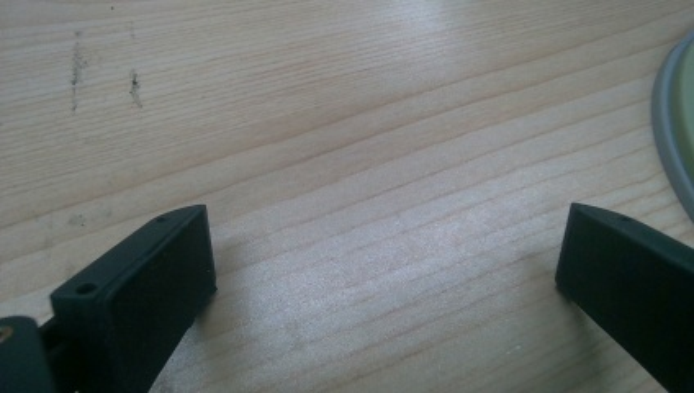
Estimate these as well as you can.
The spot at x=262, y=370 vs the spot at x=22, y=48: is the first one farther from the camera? No.
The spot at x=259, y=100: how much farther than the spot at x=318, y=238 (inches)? My estimate is 0.9in.
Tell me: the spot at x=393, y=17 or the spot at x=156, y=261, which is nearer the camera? The spot at x=156, y=261.
